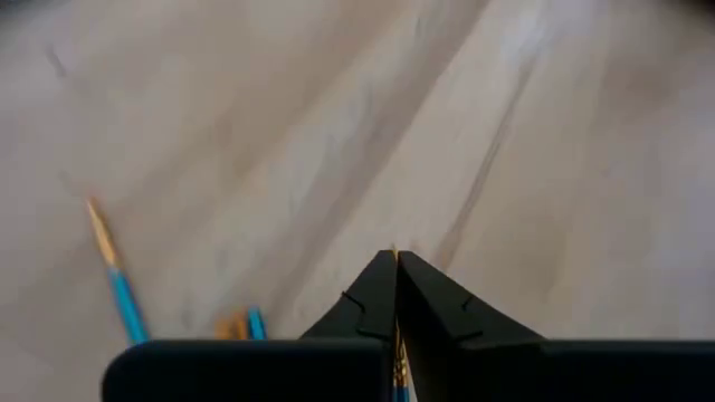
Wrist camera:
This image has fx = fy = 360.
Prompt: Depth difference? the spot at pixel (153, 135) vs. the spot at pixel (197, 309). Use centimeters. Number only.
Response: 2.8

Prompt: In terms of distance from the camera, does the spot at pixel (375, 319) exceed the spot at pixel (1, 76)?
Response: No.

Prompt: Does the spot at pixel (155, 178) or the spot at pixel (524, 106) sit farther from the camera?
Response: spot at pixel (524, 106)

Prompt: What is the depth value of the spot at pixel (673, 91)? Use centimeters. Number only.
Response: 25.1

